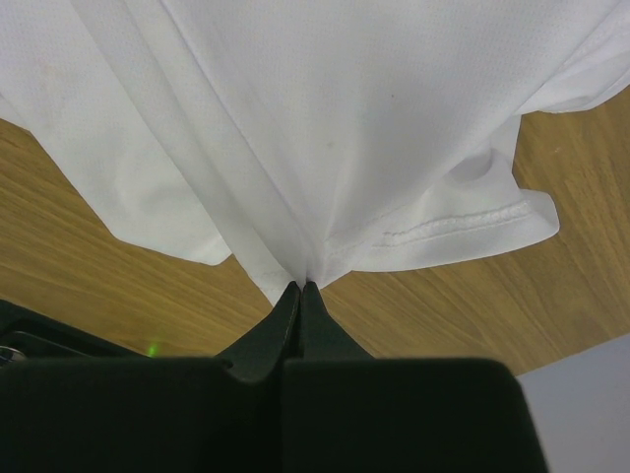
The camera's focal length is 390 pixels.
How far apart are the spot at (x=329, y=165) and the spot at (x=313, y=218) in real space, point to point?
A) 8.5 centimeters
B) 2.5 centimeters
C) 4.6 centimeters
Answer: B)
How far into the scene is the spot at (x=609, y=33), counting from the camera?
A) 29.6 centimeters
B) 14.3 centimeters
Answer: B)
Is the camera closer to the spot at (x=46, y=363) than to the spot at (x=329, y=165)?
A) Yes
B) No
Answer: A)
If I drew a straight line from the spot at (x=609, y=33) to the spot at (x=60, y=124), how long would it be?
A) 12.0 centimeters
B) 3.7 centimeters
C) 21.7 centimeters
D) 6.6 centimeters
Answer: C)
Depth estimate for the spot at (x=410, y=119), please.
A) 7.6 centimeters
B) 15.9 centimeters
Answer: B)
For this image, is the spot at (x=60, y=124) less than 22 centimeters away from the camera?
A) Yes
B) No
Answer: A)
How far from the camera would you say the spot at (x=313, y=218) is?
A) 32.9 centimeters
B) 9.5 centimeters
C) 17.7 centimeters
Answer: C)
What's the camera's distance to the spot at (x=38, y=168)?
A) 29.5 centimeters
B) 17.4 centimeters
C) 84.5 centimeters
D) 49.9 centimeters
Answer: B)
